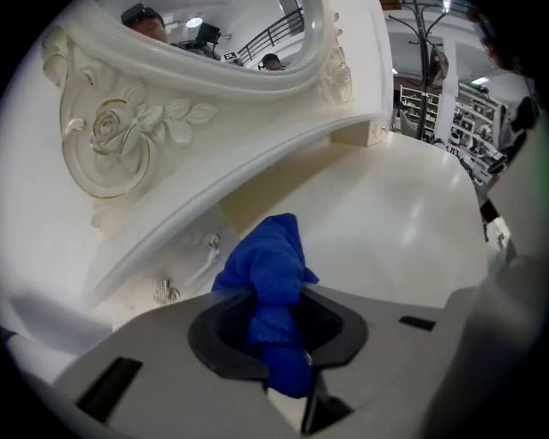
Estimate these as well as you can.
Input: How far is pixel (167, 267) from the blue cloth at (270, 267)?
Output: 9.2 cm
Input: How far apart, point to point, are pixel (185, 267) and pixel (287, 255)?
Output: 9.6 cm
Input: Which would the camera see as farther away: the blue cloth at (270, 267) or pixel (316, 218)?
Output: pixel (316, 218)
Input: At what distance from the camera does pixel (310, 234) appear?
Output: 15.0 cm
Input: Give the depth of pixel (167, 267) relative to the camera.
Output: 9.1 cm
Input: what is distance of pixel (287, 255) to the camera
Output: 9.4 cm
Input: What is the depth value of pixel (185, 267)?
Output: 10.5 cm
